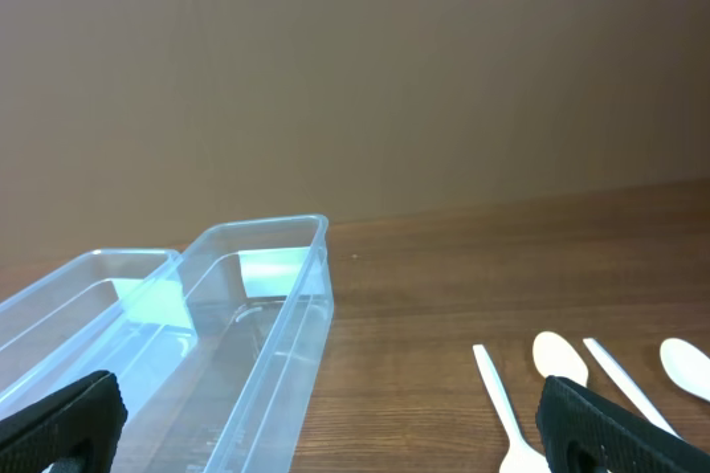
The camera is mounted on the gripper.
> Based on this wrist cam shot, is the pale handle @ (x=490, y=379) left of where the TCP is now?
No
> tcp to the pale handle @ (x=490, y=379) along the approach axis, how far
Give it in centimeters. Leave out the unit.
18.0
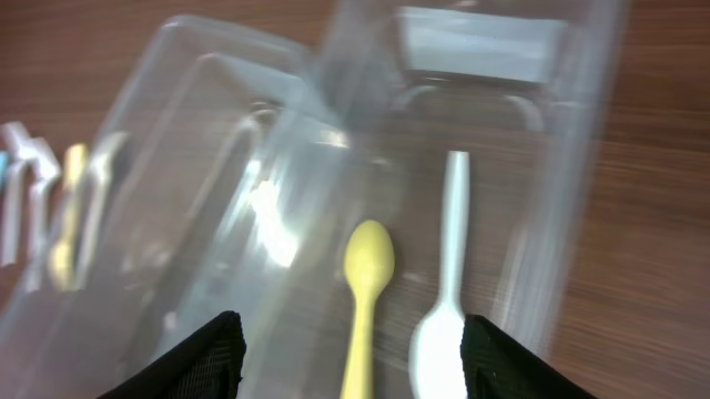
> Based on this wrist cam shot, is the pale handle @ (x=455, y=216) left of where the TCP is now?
No
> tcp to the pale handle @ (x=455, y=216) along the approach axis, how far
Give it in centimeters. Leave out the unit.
14.2
